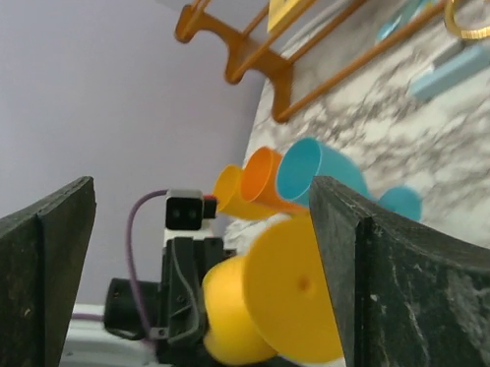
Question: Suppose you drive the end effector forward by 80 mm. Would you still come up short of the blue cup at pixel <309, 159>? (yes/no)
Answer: Yes.

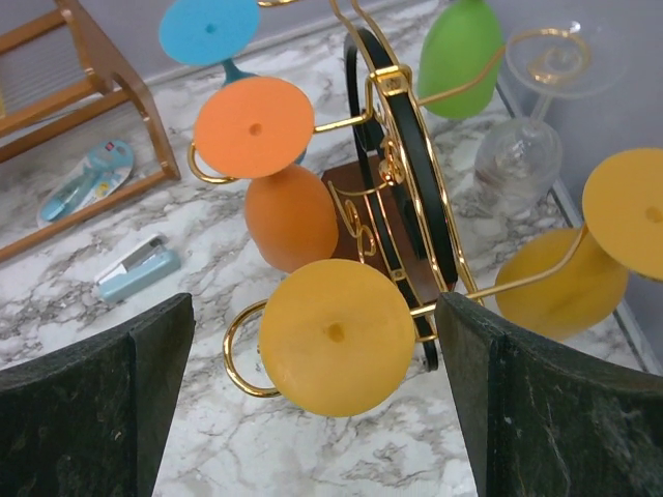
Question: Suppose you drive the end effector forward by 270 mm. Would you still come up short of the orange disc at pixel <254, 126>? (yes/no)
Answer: No.

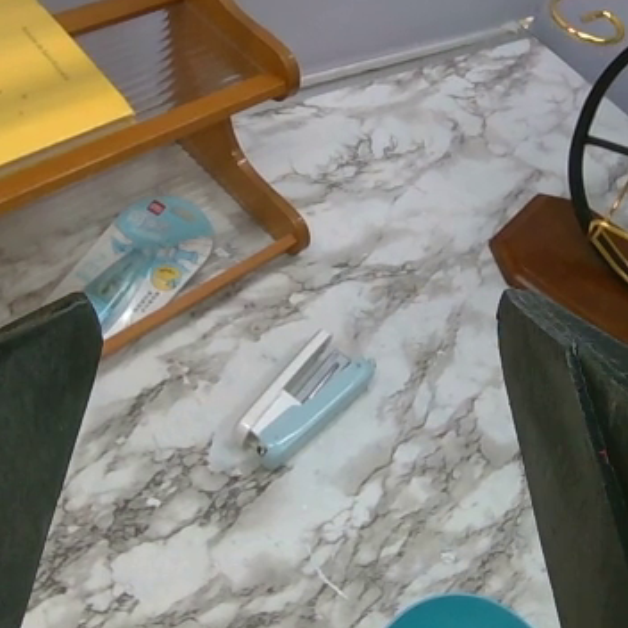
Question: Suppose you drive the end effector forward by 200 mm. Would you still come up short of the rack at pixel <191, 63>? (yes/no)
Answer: Yes.

